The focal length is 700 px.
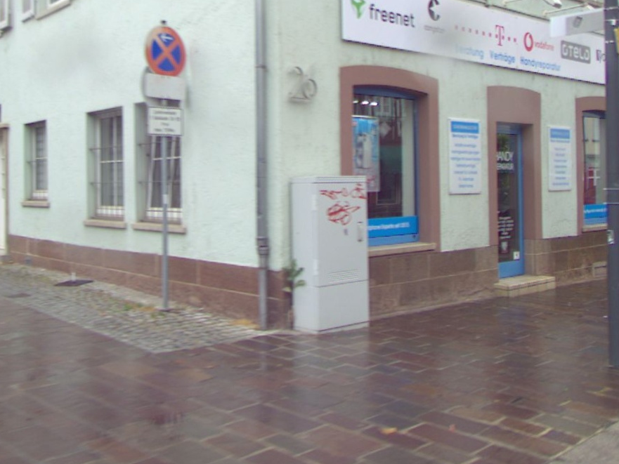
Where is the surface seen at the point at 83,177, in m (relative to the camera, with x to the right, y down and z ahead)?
(-3.23, -0.74, 9.64)

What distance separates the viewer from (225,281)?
7.58 metres

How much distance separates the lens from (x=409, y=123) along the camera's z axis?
29.3 feet

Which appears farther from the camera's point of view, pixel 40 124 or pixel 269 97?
pixel 40 124

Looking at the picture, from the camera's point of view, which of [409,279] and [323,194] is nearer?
[323,194]

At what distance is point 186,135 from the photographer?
7.89m

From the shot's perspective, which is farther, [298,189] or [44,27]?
[44,27]

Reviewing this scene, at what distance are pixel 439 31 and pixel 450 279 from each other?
2.86 meters

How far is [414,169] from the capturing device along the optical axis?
8.91 meters

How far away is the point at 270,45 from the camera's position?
689 cm

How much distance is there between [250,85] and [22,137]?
5.64 meters

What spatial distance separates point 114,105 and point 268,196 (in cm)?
323

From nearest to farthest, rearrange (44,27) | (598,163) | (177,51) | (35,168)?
(177,51)
(44,27)
(35,168)
(598,163)

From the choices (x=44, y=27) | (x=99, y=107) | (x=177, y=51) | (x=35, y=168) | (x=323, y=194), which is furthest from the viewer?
(x=35, y=168)

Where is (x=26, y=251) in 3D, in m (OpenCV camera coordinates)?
(-4.68, 0.36, 11.05)

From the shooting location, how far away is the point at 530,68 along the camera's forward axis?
10229 mm

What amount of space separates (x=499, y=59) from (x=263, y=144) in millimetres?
4218

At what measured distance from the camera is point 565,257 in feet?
36.5

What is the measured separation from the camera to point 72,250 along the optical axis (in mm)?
9905

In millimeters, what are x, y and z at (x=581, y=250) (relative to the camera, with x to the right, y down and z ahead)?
(3912, 221, 11427)

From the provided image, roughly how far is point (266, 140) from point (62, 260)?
4806 millimetres

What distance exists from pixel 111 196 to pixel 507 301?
17.8 ft

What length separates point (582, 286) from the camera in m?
11.2
